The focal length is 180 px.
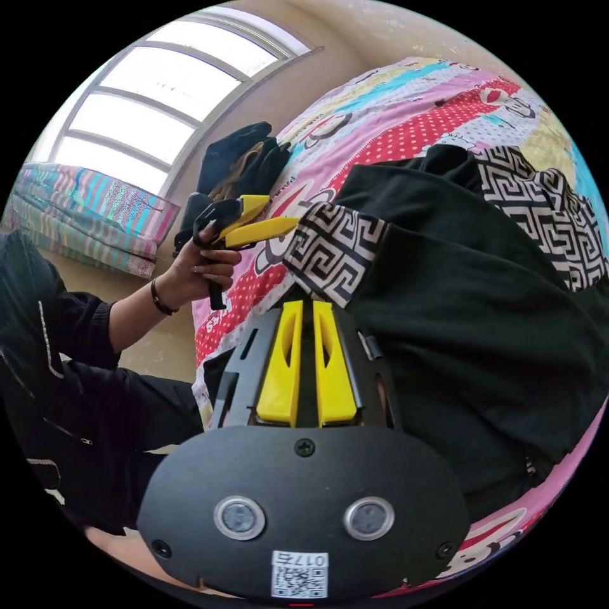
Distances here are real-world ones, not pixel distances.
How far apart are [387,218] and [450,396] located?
0.549ft

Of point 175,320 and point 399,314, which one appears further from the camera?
point 175,320

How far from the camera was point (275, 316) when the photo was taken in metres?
0.105

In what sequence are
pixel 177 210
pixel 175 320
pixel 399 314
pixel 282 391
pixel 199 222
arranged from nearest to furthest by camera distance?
1. pixel 282 391
2. pixel 399 314
3. pixel 199 222
4. pixel 177 210
5. pixel 175 320

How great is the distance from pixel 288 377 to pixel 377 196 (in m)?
0.205

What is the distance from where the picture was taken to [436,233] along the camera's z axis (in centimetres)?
12.1

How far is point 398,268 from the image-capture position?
140 mm

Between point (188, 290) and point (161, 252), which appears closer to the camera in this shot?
point (188, 290)

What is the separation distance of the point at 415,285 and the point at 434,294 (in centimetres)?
1.8

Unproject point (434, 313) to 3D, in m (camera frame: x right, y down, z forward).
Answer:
(0.097, 0.001, 0.113)

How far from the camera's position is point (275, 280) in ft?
0.914

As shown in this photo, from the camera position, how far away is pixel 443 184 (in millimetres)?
114

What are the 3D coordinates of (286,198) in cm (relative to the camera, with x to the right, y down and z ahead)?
(-4.0, -23.5, 32.5)

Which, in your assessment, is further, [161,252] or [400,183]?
[161,252]

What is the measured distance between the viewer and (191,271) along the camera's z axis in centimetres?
21.9

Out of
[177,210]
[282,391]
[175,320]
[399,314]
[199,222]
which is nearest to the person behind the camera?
[282,391]

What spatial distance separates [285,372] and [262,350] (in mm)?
17

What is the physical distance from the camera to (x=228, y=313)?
0.353 metres

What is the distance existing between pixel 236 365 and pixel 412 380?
13.1 centimetres

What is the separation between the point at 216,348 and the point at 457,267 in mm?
404

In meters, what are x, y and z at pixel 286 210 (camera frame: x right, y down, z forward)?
(-0.038, -0.196, 0.312)

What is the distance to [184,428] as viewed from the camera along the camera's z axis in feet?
1.189

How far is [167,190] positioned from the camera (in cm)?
73.2
